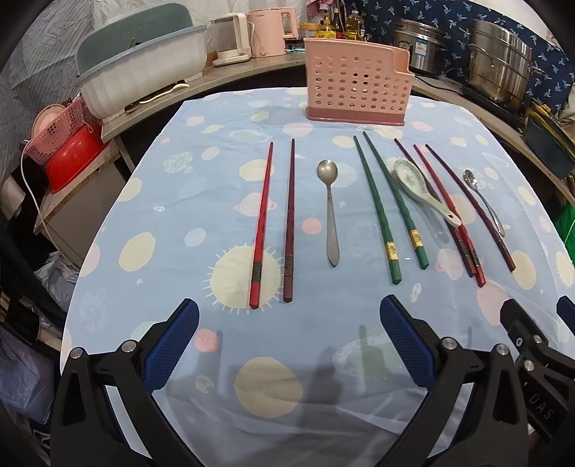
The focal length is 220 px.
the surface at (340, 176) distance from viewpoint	25.4 cm.
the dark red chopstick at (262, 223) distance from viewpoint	21.7 cm.
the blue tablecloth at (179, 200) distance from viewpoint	25.0 cm.
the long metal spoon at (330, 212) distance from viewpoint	22.0 cm.
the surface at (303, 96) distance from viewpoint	41.7 cm.
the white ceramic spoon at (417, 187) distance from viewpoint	22.9 cm.
